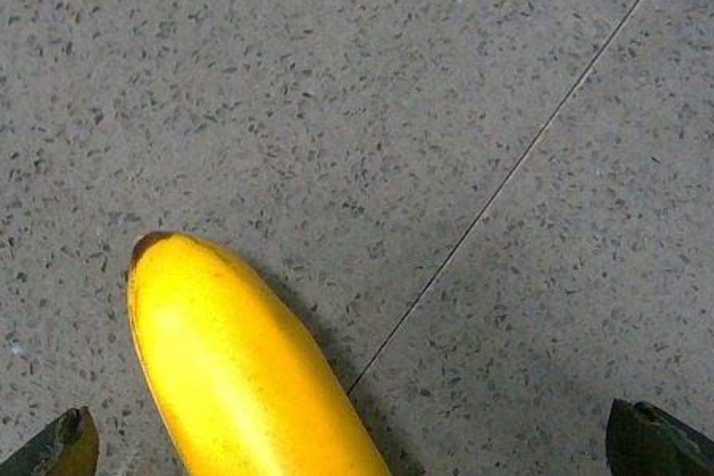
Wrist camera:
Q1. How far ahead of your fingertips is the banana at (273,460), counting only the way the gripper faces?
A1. 0.4 inches

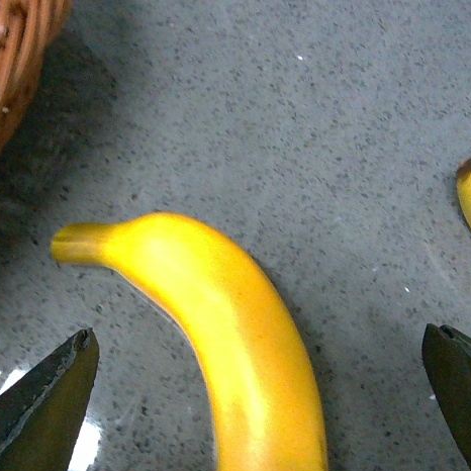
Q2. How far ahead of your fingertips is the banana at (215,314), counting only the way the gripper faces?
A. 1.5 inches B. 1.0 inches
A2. B. 1.0 inches

